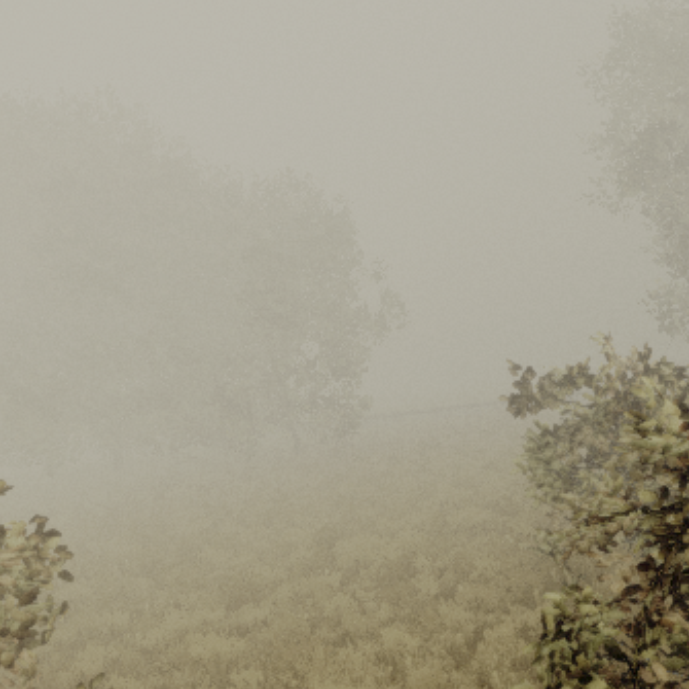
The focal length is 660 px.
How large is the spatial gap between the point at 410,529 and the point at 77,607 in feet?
20.1

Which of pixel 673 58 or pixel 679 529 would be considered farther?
pixel 673 58

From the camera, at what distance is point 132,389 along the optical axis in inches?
1333

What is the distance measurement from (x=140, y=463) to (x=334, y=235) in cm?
1562

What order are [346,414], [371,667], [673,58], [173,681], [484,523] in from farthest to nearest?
[346,414], [673,58], [484,523], [173,681], [371,667]

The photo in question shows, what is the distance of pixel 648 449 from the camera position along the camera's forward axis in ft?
14.5

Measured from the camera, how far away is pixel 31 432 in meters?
26.3

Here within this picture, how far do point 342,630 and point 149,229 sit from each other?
71.2ft

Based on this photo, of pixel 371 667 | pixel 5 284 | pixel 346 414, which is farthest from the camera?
pixel 5 284

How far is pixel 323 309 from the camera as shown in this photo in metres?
27.3

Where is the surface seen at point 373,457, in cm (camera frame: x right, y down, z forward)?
(116, 412, 2355)

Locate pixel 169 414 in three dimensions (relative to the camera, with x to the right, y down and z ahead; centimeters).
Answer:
(-713, 302, 2864)

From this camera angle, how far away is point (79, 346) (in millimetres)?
31275

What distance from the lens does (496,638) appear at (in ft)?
25.2

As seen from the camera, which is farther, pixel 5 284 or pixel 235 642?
pixel 5 284

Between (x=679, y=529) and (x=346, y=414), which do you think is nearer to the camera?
(x=679, y=529)

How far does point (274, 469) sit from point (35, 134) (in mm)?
18162

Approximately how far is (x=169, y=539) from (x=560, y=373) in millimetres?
10494

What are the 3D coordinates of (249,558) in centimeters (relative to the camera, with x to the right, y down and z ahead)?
(-171, 408, 1265)

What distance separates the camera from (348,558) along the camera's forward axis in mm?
11546

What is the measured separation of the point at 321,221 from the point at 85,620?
69.1ft

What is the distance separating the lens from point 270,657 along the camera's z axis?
8.25m

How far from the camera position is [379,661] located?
819cm
